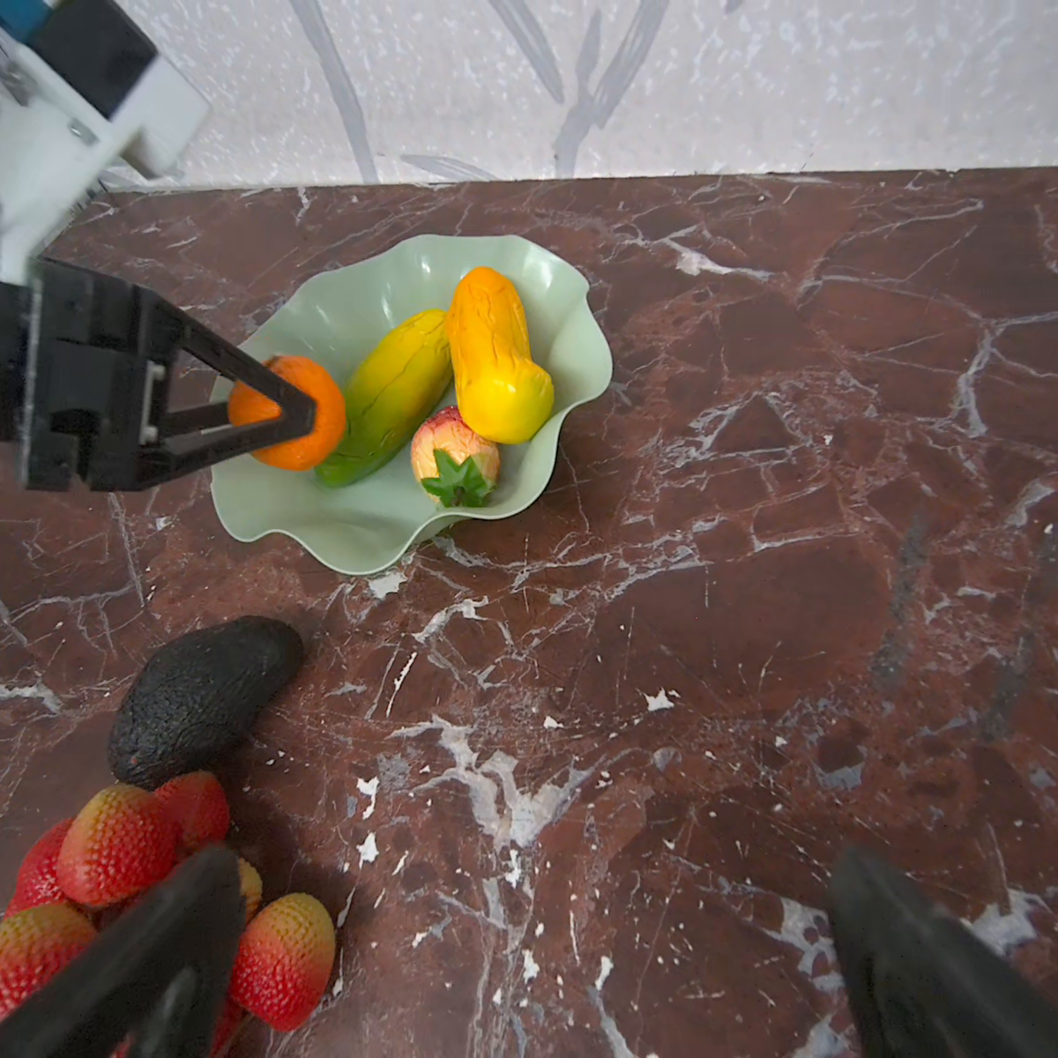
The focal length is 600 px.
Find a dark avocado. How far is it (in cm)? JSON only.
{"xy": [218, 674], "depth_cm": 27.5}
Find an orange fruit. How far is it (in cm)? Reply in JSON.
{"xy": [300, 453], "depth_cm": 28.5}
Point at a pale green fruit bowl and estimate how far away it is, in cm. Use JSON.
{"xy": [341, 332], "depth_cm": 38.9}
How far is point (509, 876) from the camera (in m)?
0.25
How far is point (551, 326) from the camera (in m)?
0.34
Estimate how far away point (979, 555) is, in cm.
27.7
